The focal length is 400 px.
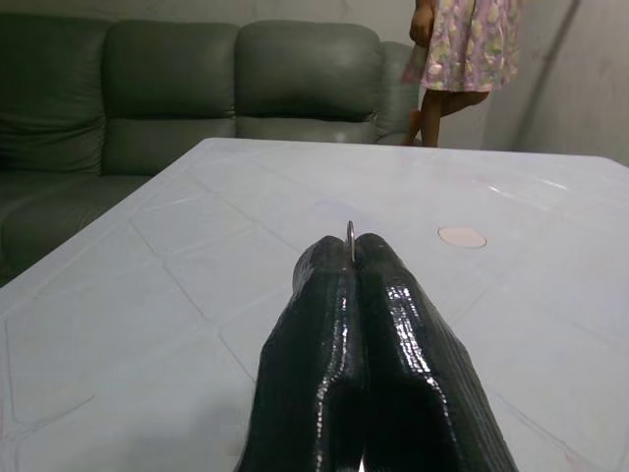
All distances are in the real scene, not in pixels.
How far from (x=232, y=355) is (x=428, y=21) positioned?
1.040 metres

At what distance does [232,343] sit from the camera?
26.0 cm

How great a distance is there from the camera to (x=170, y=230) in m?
0.409

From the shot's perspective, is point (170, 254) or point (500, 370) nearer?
point (500, 370)

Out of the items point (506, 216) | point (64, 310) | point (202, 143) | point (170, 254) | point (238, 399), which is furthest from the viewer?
point (202, 143)

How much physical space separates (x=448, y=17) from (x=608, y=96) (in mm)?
476

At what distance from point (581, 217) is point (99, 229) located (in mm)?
547

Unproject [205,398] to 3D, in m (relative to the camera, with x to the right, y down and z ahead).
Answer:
(-0.060, 0.094, 0.220)

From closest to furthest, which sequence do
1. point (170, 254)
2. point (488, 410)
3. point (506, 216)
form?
point (488, 410)
point (170, 254)
point (506, 216)

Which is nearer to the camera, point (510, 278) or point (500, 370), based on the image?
point (500, 370)

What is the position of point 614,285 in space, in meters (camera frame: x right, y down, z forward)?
(0.259, 0.050, 0.344)

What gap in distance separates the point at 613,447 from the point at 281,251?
0.880ft

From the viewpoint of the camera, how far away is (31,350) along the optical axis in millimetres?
247

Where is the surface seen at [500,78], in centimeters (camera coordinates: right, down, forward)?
(48.1, -38.6, 103.1)

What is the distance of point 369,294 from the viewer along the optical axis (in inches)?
2.78

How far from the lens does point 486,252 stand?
15.48 inches

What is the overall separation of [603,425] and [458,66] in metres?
0.993

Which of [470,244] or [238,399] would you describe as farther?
[470,244]

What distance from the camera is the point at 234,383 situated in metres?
0.230

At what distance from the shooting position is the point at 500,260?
1.245ft

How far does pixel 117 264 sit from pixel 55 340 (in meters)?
0.098

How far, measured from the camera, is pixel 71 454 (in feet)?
0.615

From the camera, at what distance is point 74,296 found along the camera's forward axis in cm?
30.1
